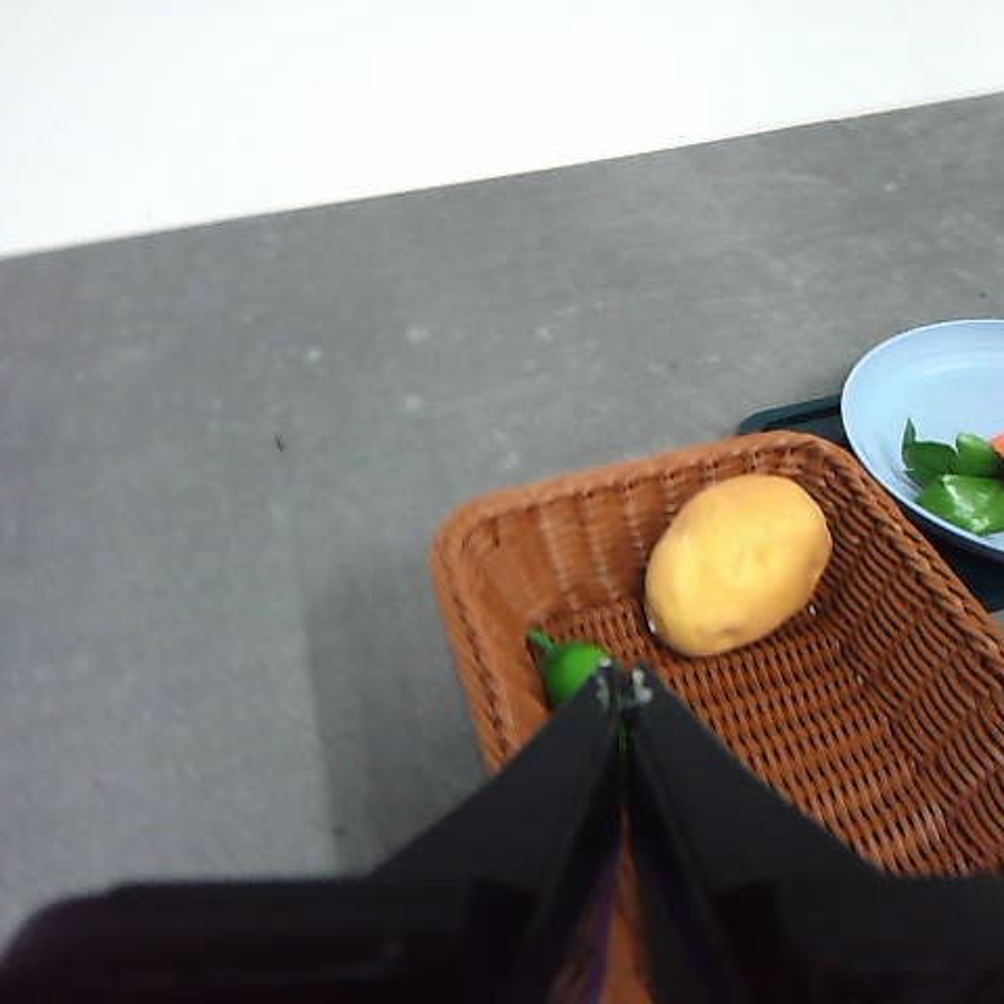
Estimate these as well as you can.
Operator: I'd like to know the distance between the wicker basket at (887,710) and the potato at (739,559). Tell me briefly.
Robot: About 0.088 meters, straight-line.
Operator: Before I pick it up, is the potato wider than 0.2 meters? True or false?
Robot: false
